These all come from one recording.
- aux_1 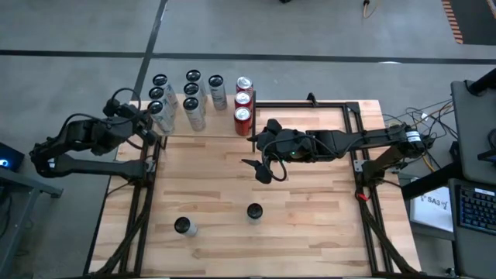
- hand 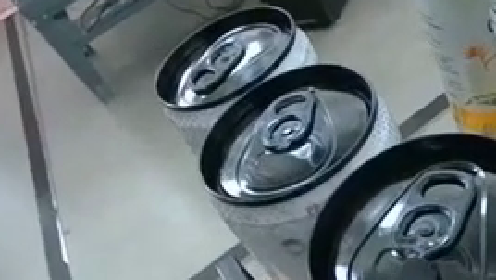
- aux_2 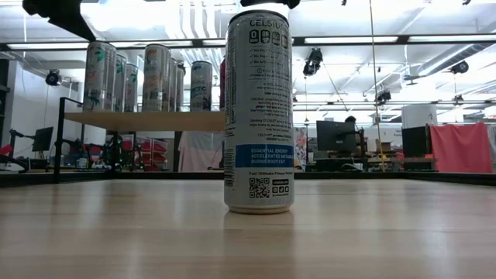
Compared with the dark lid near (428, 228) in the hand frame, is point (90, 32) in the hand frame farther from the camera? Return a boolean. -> true
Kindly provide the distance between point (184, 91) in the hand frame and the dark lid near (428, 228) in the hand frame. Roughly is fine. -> 11 cm
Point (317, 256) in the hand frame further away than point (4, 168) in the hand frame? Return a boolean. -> false
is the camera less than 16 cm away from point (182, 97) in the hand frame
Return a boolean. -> false
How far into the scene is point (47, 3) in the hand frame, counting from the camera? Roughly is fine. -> 267 cm
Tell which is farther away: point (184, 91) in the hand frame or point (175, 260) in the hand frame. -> point (175, 260) in the hand frame
